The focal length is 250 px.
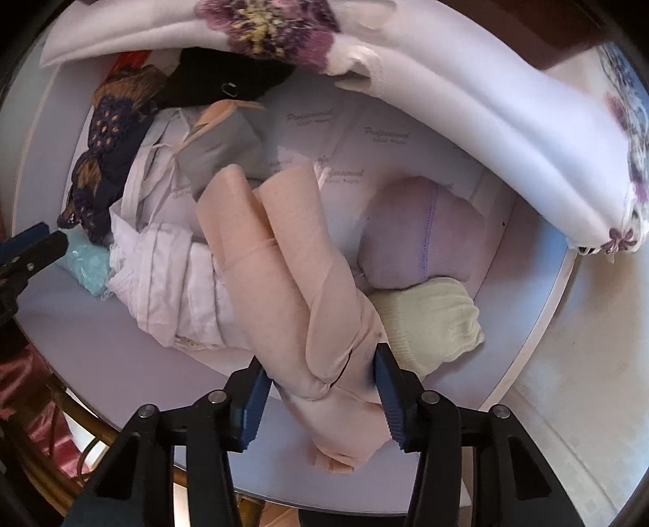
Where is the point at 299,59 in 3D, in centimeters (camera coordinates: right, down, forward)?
(-0.9, -9.3, 7.8)

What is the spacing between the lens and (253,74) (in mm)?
143

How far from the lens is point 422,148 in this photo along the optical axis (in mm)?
189

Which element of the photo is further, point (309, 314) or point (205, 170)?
point (205, 170)

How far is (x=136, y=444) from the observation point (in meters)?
0.051

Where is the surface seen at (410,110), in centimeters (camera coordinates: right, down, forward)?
(4.0, -7.4, 9.0)

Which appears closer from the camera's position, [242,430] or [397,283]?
[242,430]

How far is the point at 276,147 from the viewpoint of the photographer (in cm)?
19.7

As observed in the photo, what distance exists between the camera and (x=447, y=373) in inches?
8.21

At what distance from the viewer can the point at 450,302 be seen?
0.582 ft

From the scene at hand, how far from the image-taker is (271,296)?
9.7 centimetres

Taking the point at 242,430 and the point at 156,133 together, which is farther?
the point at 156,133

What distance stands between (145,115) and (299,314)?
0.697 ft

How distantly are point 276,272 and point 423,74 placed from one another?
0.102m

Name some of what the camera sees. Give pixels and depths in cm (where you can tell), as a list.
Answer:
- white crumpled cotton garment [179,292]
- peach-coloured rolled nylon garment [280,260]: 9.8 cm

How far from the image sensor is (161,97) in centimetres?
13.7

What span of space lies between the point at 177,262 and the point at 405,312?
170 millimetres
